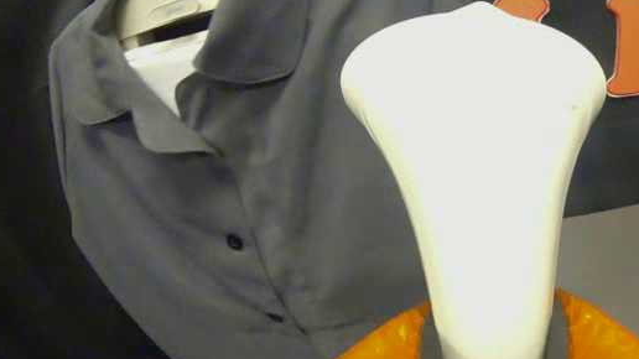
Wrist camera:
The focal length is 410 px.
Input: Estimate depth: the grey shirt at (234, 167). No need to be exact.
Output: 34 cm
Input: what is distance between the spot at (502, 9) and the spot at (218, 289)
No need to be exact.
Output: 91 cm
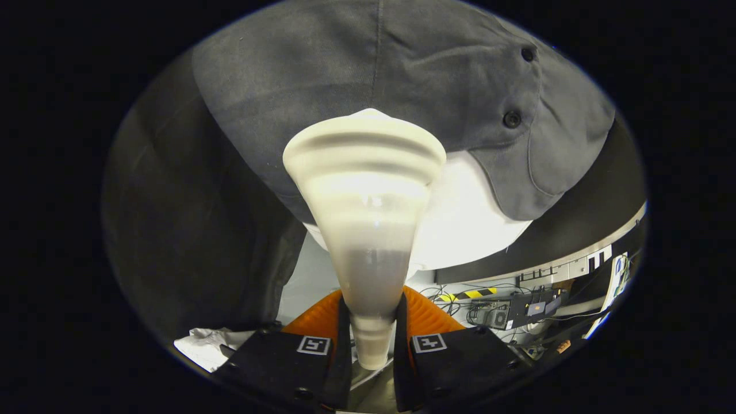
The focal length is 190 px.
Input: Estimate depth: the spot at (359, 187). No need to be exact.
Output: 8 cm
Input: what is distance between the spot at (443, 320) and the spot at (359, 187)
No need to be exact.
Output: 9 cm
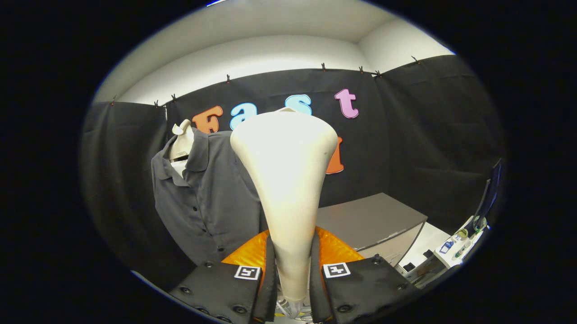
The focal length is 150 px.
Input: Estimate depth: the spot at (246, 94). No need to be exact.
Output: 104 cm
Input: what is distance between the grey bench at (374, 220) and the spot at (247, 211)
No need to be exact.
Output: 51 cm
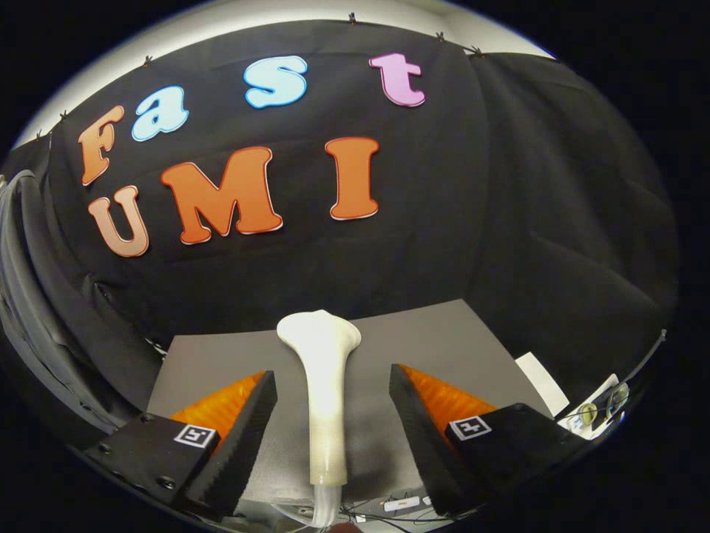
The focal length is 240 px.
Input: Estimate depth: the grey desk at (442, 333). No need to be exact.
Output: 39 cm
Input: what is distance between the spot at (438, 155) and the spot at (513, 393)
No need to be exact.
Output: 94 cm
